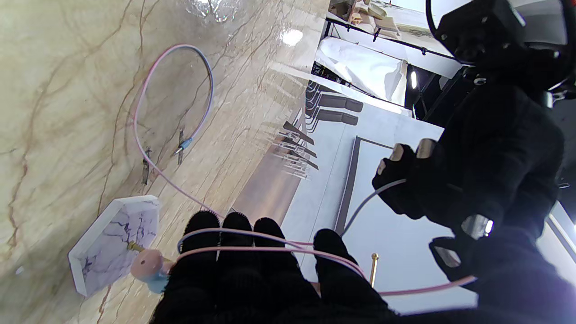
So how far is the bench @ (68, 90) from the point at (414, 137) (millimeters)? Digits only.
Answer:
1317
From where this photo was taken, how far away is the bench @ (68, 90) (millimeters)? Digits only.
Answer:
147
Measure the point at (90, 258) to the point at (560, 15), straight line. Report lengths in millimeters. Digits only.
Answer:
380
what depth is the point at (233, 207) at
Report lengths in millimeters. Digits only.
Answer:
667
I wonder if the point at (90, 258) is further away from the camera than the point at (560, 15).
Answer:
yes
